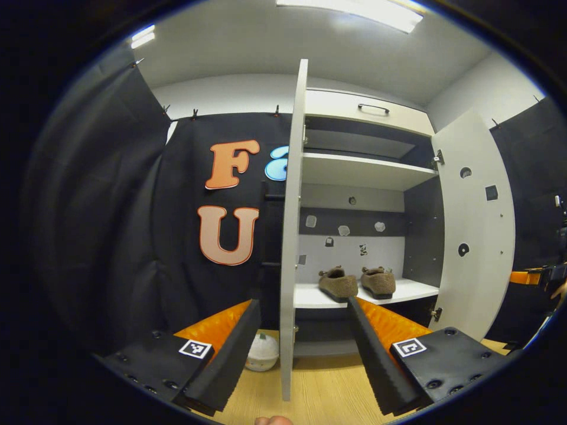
Along the camera's viewing axis, pixel [245, 142] is 96 centimeters out.
Between pixel [364, 203] and the shoe cabinet near [365, 170], the one more in the foreground is the shoe cabinet near [365, 170].
The distance between the lens and pixel [185, 226] is 86 centimeters.
